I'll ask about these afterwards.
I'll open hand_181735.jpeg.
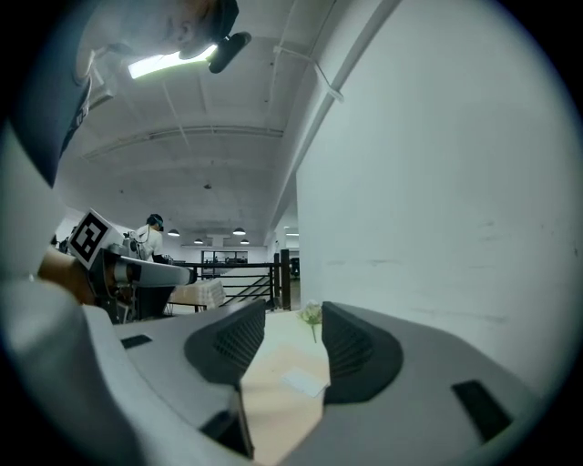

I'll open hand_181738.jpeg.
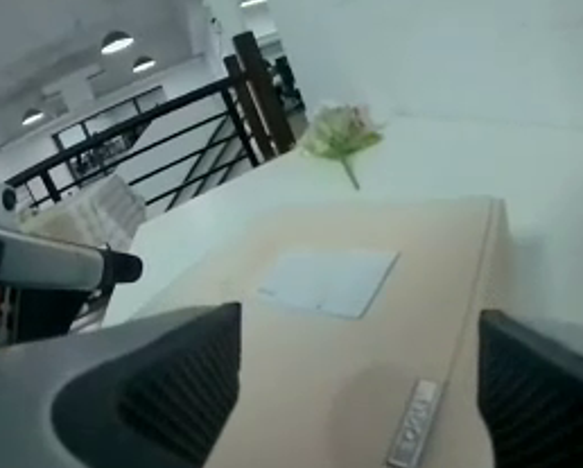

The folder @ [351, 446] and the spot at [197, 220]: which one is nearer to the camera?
The folder @ [351, 446].
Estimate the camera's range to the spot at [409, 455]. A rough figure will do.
0.1m.
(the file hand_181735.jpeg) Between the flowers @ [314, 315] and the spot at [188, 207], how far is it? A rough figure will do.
6.2m.
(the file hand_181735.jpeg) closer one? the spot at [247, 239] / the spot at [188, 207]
The spot at [188, 207].
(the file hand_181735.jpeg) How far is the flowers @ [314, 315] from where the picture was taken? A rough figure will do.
0.6m.
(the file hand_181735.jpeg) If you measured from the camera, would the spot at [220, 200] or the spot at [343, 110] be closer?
The spot at [343, 110].
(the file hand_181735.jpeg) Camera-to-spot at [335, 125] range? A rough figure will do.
0.7m.
